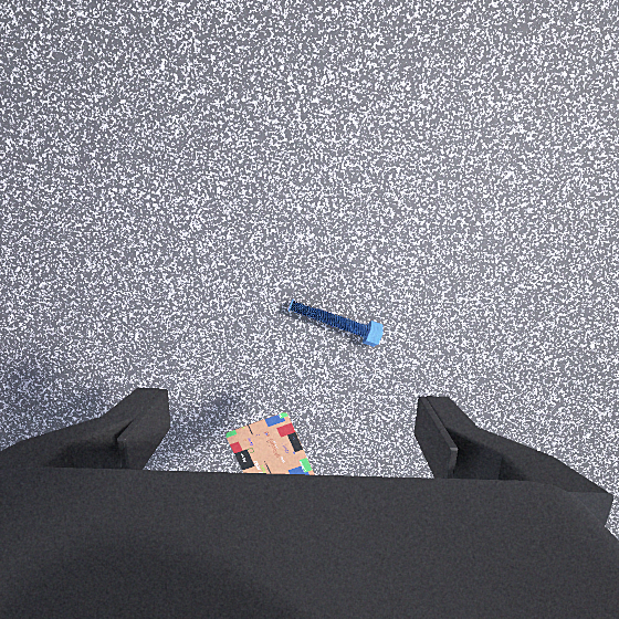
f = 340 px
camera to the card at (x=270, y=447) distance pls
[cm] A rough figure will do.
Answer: About 28 cm.
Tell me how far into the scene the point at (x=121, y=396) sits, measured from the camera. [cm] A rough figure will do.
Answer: About 27 cm.
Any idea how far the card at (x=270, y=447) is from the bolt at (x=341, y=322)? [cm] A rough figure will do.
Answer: About 12 cm.
